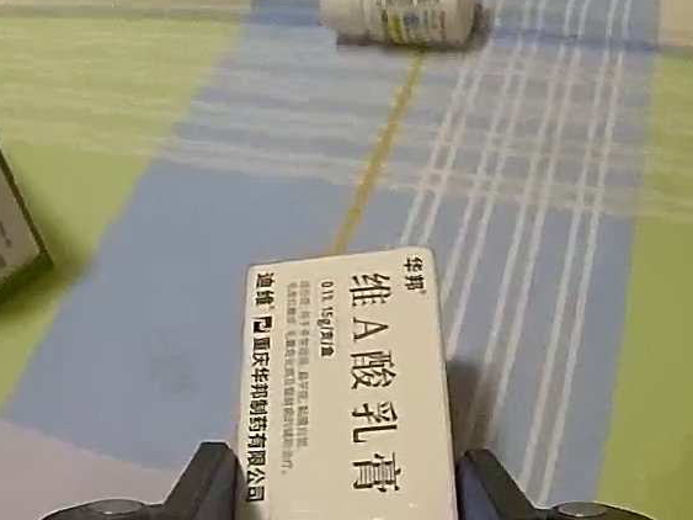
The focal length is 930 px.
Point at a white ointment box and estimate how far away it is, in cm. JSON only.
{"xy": [350, 481], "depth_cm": 13.2}
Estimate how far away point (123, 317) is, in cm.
24.0
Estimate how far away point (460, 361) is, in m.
0.216
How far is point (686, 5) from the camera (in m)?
0.297
